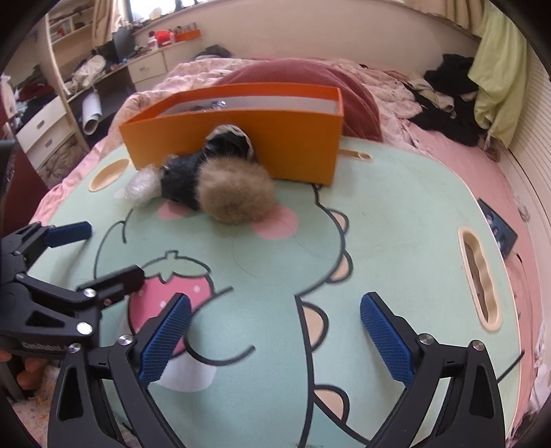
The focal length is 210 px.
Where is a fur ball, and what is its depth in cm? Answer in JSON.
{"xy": [234, 189], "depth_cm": 13.2}
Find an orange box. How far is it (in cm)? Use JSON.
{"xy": [291, 123], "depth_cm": 14.3}
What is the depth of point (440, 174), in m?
0.207
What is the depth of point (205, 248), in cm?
14.7
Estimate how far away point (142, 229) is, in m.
0.160
